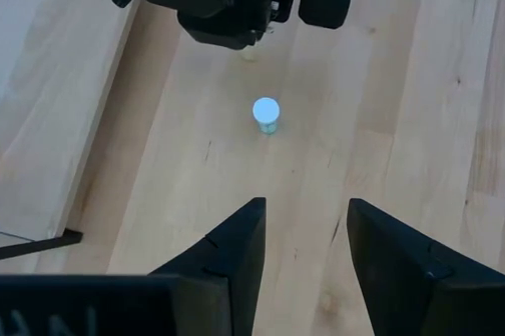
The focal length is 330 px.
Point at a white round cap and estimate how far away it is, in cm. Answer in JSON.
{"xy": [266, 106], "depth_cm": 32.7}
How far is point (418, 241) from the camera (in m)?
0.07
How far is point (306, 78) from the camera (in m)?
0.39
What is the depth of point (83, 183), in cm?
37.8
